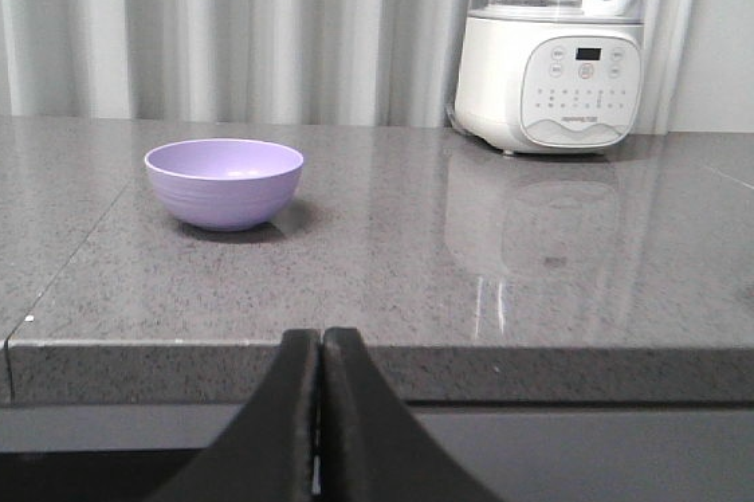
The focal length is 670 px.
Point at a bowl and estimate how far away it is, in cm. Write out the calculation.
Pixel: (215, 184)
Edge pixels: (152, 184), (297, 184)
Size in pixels = 297 − 152 = 145 px
Physical size ≈ 11.7 cm
Distance from the camera = focal length × physical size ÷ size in pixels = 670 × 11.7 ÷ 145 = 54.1 cm
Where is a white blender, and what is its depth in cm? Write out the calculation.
Pixel: (553, 65)
Edge pixels: (467, 22), (641, 37)
Size in pixels = √((641 − 467)² + (37 − 22)²) = 175 px
Physical size ≈ 21.0 cm
Distance from the camera = focal length × physical size ÷ size in pixels = 670 × 21.0 ÷ 175 = 80.4 cm
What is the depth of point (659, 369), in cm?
41.9
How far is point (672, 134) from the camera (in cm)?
101.9
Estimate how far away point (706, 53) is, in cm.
101.5
